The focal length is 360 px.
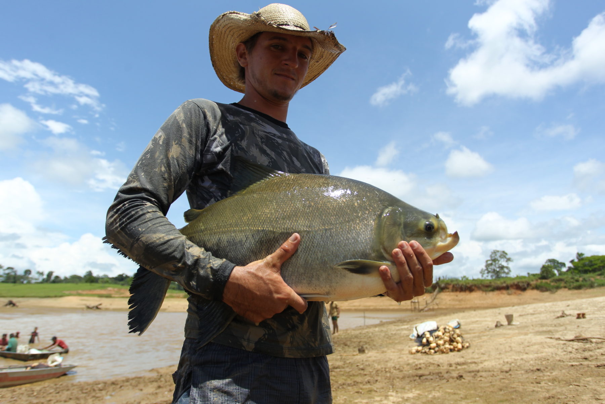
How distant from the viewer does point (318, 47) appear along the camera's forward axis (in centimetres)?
287

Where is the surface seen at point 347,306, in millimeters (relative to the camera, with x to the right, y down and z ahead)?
(5886, 13794, 48000)

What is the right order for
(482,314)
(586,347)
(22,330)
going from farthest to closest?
(22,330) → (482,314) → (586,347)

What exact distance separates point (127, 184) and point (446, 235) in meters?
1.61

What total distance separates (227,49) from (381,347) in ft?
44.9

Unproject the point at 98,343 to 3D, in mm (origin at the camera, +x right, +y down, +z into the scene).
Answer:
(-11419, 7917, 20344)

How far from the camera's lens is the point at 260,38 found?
240 cm

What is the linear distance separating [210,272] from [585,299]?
26.2 meters

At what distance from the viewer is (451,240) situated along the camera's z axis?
194 cm

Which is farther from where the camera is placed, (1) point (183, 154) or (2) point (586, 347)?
(2) point (586, 347)

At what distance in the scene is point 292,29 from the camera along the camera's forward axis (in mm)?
2213

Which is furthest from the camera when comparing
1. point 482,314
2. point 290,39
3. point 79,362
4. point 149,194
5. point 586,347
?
point 482,314

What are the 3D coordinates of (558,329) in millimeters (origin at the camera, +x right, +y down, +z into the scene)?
(7950, 3957, 11266)

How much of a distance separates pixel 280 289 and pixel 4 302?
222ft

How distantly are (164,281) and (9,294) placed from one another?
83.8 meters

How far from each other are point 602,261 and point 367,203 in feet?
208

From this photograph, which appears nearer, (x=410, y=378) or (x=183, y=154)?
(x=183, y=154)

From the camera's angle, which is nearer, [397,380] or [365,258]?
[365,258]

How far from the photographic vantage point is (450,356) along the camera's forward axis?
10477 millimetres

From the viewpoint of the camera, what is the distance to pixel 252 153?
2076 mm

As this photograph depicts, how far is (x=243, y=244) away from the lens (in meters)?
1.74

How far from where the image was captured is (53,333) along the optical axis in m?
24.0

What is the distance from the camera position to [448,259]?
1.99 m
